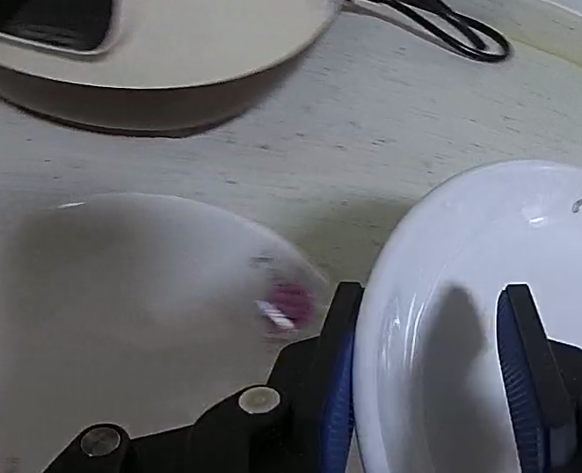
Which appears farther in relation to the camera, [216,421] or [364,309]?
[364,309]

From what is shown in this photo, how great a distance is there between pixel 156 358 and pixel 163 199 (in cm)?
5.5

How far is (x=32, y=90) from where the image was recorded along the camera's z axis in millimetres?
218

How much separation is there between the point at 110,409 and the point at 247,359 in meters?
0.051

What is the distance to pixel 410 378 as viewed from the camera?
109mm

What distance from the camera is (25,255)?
201 mm

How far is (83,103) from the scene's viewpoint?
220 mm

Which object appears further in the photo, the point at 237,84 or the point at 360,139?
the point at 360,139

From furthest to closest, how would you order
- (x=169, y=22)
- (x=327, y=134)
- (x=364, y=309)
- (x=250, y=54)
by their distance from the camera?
(x=327, y=134) > (x=250, y=54) > (x=169, y=22) > (x=364, y=309)

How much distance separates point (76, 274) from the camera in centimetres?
19.4

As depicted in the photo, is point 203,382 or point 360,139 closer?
point 203,382

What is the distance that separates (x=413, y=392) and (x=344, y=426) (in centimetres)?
2.6

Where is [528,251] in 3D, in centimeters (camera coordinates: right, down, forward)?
(6.6, 0.5, 14.0)

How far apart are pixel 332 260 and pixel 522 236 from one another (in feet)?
0.314

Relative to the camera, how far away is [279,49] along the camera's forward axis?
233mm

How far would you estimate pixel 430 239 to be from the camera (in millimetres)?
123

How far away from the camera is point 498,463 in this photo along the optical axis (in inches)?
4.30

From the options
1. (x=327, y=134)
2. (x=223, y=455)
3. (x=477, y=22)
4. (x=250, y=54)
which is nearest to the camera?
(x=223, y=455)

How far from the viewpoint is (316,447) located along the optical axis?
7.7 cm

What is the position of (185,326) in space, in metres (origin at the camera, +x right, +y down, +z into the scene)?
(-0.037, 0.031, 0.183)

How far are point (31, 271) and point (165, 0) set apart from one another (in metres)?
0.115

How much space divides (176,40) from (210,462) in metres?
0.167

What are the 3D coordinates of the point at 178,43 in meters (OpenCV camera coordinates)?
(-0.047, -0.073, 0.199)
